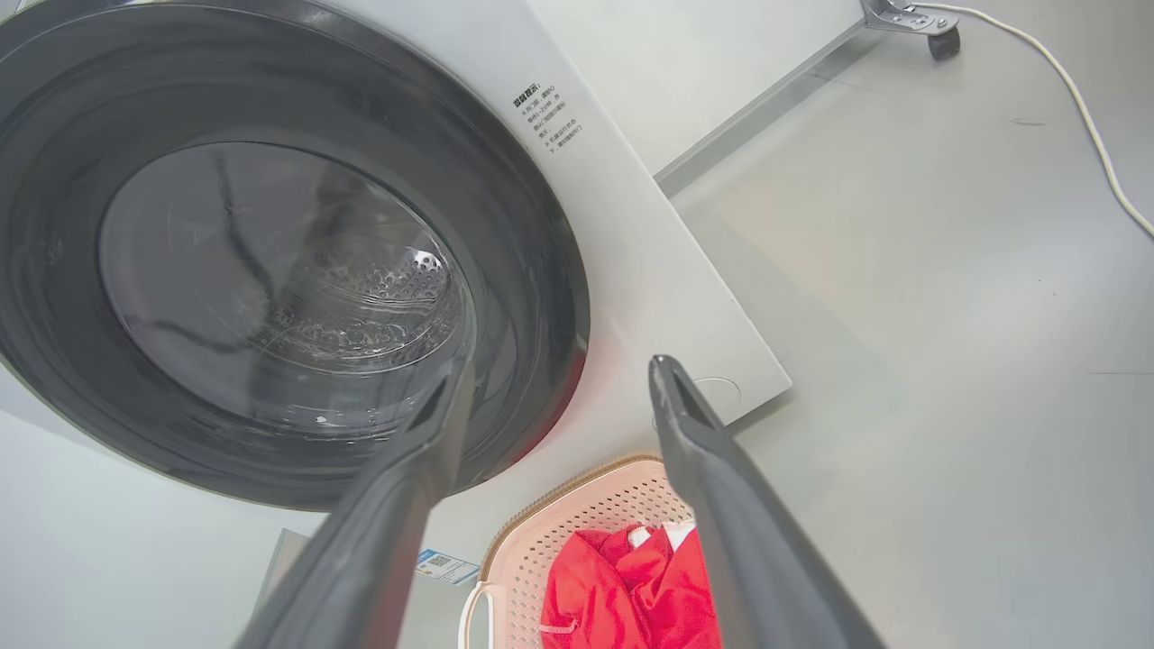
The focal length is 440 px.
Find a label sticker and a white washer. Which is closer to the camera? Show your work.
Label sticker: at (546, 111), depth ≈ 32.9 cm
White washer: at (663, 305), depth ≈ 44.9 cm
Depths: 32.9 < 44.9
Closer: label sticker
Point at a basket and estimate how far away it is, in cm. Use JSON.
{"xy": [623, 494], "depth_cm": 51.4}
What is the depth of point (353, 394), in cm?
49.1
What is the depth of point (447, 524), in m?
0.596
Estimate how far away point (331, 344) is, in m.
0.466
